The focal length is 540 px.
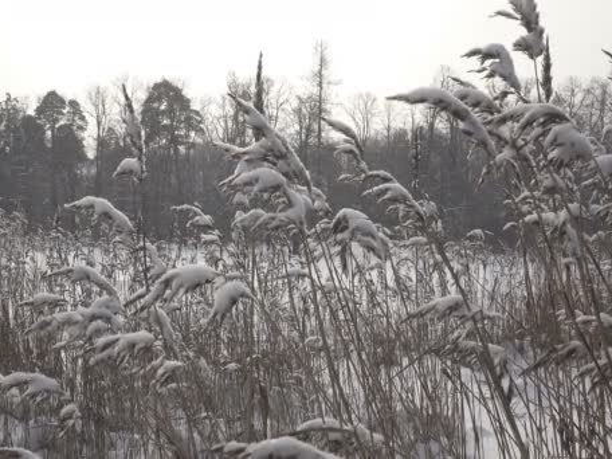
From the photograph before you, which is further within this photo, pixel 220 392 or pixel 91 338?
pixel 220 392

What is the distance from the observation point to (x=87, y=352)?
2.95 m

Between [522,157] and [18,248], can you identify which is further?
[18,248]

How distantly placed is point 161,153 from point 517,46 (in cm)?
3813

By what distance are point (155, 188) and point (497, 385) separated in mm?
32277

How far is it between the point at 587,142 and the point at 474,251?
22.9 ft

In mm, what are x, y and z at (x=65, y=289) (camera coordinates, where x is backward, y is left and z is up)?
(-5774, 2642, -655)

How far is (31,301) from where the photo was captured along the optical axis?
2.39 metres

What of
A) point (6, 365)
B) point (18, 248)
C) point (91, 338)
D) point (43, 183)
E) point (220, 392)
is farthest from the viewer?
point (43, 183)

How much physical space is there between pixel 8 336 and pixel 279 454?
15.3 feet

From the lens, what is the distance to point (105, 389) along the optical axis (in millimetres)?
3824

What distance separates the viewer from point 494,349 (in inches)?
90.6

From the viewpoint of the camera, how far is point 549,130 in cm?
172

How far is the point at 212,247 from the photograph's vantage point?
236 inches

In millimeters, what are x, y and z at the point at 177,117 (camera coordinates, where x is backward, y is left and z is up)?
(-37431, 8992, 7854)

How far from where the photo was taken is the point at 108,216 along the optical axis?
8.00 feet

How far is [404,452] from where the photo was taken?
6.59ft

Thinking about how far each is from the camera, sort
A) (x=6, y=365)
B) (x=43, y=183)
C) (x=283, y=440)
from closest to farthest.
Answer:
1. (x=283, y=440)
2. (x=6, y=365)
3. (x=43, y=183)

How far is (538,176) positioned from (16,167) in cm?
3693

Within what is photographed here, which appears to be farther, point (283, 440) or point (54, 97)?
point (54, 97)

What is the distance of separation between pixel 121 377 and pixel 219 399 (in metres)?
0.70

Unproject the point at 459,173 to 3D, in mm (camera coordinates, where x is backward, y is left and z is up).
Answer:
(-32681, -9019, 3287)

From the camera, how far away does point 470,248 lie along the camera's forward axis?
9013 mm
